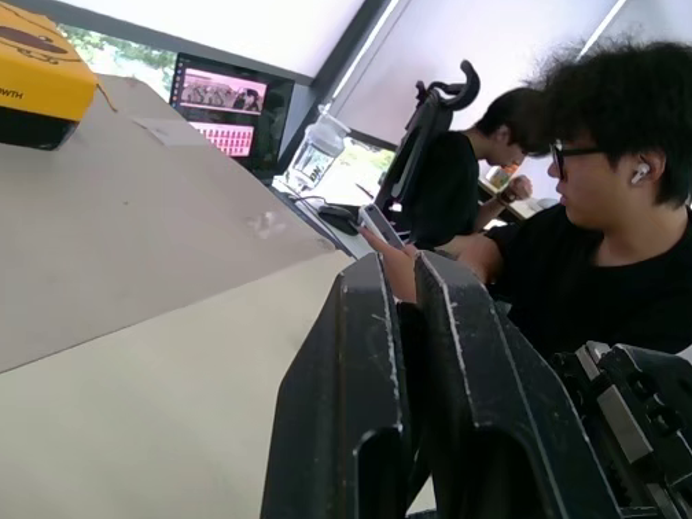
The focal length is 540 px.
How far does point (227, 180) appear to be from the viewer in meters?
0.647

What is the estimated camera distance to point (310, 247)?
62.4 centimetres

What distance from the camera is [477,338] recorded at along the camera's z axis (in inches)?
2.72

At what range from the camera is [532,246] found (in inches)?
36.41

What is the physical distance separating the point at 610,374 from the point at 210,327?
0.311 meters

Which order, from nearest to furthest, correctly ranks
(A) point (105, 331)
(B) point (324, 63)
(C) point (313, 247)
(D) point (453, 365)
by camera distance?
(D) point (453, 365)
(A) point (105, 331)
(C) point (313, 247)
(B) point (324, 63)

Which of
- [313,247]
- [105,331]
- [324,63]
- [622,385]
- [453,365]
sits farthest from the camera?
[324,63]

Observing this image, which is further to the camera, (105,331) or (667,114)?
(667,114)

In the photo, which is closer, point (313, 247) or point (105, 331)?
point (105, 331)

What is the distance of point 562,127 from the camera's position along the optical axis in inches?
28.80

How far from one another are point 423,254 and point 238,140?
959 mm

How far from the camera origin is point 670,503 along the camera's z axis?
129 millimetres

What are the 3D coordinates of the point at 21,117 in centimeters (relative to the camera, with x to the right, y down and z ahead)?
(-25.6, -11.2, 42.3)

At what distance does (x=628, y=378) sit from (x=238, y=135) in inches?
36.55

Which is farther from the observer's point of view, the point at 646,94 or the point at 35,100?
the point at 646,94

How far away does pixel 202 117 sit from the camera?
90.9cm

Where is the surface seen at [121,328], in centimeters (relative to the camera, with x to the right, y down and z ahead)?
(-14.6, 4.5, 35.6)

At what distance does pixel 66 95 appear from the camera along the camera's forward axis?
42.8cm

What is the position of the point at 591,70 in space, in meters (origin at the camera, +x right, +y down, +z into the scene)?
(0.328, -0.253, 0.707)

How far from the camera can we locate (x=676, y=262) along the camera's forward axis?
29.39 inches

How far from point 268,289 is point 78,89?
22.7 cm

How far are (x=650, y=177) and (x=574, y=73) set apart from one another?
0.568ft
